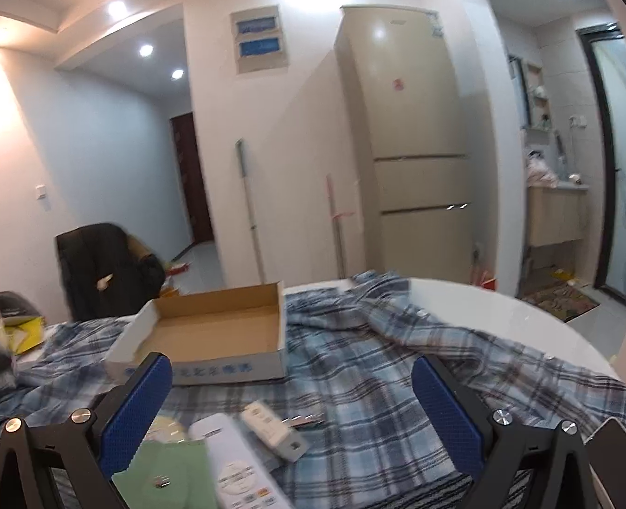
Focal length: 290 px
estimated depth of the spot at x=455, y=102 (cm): 114.7
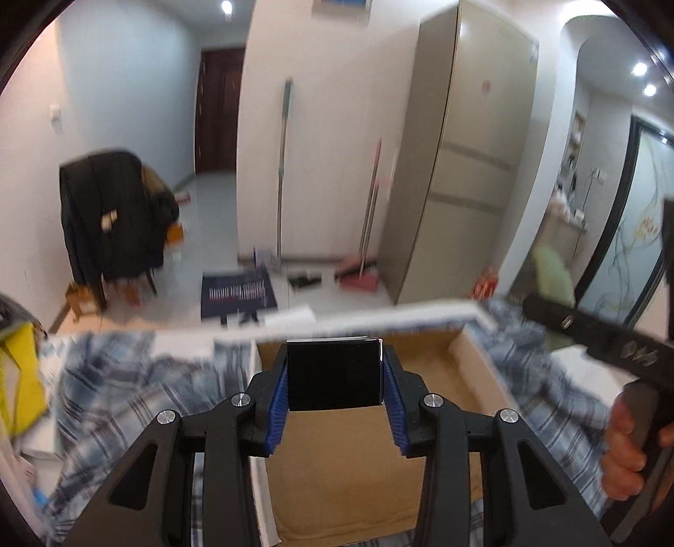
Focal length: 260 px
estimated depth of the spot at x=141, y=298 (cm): 122.9
